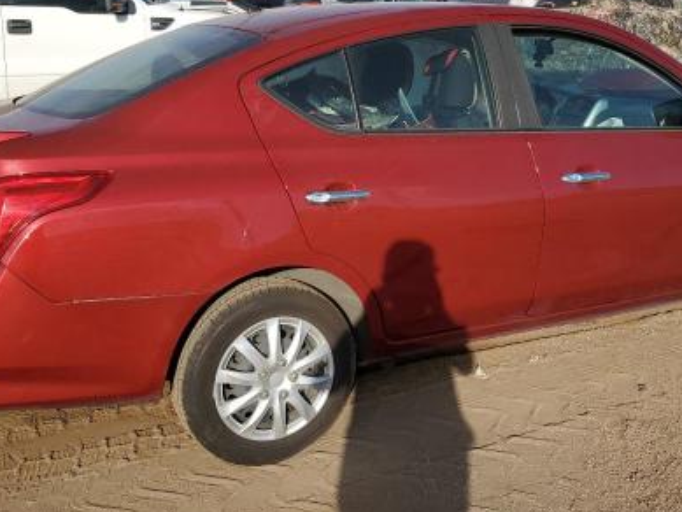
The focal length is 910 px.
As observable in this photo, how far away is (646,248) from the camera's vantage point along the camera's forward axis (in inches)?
159

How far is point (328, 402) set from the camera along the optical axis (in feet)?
11.5

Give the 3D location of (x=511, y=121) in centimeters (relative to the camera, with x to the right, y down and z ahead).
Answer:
(71, -56, 373)

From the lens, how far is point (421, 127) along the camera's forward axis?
3.60m

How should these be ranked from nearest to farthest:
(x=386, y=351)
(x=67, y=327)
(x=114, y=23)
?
(x=67, y=327) < (x=386, y=351) < (x=114, y=23)

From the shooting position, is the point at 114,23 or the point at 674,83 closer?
the point at 674,83

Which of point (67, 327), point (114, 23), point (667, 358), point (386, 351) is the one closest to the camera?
point (67, 327)

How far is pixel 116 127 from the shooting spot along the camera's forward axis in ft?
10.3

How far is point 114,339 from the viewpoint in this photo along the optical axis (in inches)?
123

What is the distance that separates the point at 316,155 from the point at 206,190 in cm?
45

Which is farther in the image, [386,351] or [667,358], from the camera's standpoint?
[667,358]

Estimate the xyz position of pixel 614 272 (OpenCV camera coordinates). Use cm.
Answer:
(121, 7, 399)

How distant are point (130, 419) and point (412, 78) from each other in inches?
72.1

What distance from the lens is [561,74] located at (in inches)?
159

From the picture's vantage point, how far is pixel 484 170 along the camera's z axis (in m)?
3.60

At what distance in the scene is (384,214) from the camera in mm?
3401

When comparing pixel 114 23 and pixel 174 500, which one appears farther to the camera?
pixel 114 23

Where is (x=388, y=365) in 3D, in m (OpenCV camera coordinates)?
(0.22, 0.51, 4.27)

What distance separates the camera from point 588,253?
388 cm

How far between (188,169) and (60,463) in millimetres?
1267

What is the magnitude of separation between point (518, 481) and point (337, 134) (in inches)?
56.9

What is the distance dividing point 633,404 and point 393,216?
1424 millimetres

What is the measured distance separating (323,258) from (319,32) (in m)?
0.89
